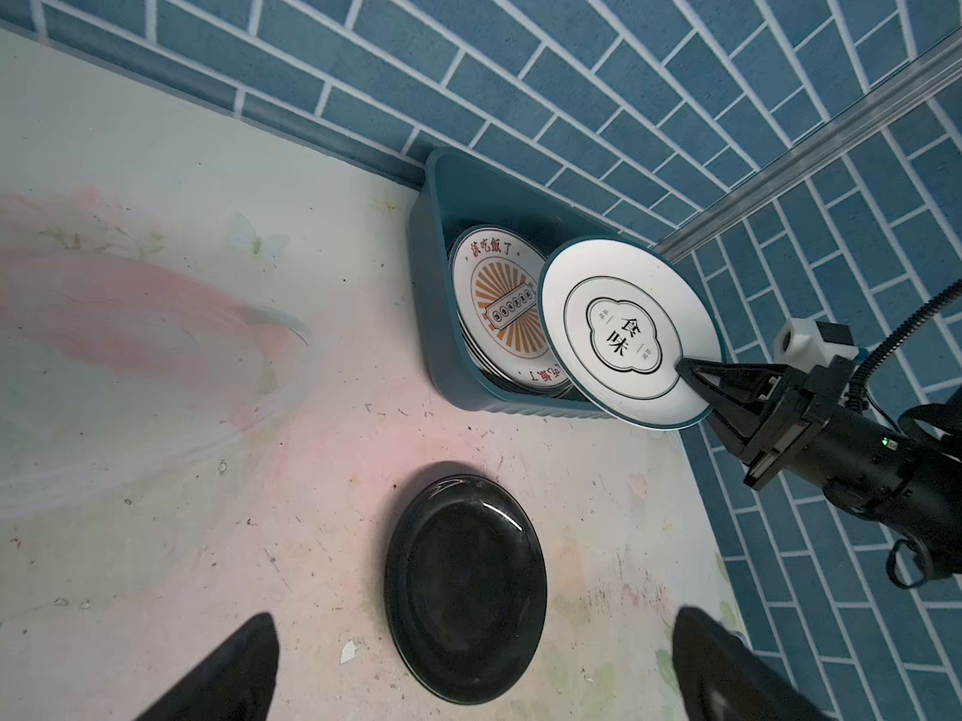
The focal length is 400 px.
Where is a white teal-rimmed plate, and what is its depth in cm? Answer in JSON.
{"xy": [628, 319], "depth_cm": 36.1}
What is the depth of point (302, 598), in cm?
25.5
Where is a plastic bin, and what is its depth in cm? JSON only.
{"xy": [471, 193], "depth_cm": 43.4}
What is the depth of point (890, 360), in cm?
50.0
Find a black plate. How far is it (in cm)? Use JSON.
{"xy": [463, 562], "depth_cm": 32.2}
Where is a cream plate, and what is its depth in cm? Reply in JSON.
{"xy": [495, 261], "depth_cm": 43.2}
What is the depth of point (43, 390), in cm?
21.8
